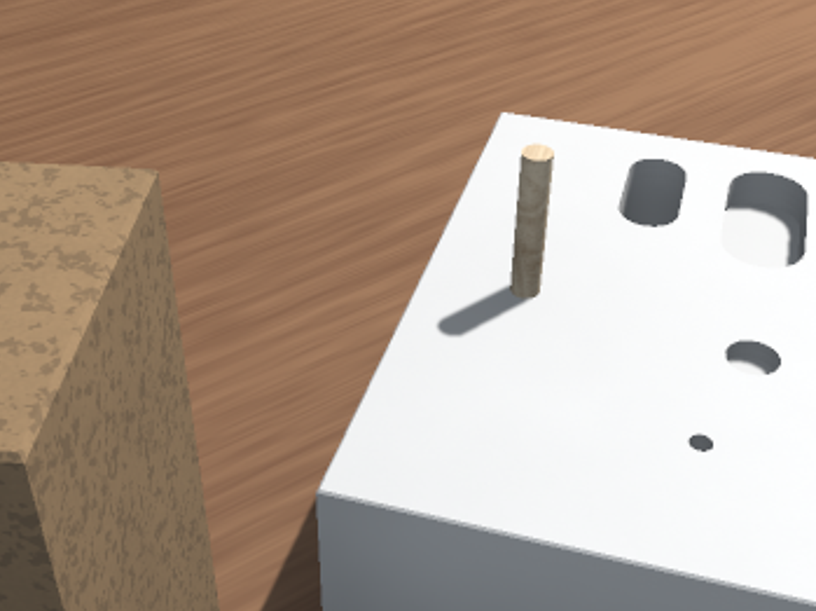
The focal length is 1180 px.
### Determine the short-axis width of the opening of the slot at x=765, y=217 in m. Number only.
0.019

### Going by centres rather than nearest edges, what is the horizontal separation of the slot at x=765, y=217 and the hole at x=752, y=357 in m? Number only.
0.055

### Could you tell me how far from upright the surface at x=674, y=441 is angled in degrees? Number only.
90

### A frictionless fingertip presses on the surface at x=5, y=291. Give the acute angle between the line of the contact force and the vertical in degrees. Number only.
0

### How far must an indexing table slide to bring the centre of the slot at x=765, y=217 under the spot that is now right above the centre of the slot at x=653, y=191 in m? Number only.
0.028

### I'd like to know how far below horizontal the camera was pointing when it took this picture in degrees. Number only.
37

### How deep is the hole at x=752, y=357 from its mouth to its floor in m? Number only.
0.004

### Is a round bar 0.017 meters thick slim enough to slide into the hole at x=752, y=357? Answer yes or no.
no

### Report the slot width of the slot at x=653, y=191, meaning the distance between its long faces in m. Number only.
0.014

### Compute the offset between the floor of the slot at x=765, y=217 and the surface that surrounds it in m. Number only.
0.009

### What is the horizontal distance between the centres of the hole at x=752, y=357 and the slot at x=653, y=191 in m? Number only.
0.065

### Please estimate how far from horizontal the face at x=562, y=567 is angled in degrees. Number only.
90

